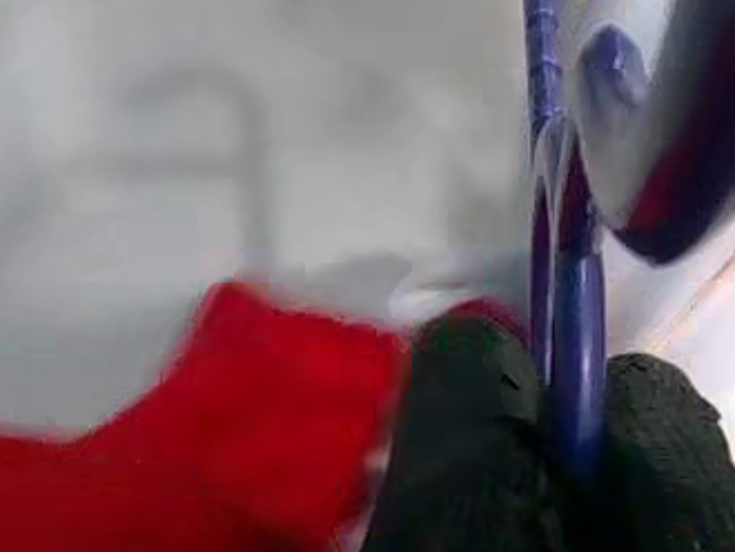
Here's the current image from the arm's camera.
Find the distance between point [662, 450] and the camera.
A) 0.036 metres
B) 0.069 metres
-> B) 0.069 metres
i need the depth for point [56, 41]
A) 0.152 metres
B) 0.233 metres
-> B) 0.233 metres
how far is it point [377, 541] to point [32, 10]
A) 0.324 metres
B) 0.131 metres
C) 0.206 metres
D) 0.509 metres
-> C) 0.206 metres
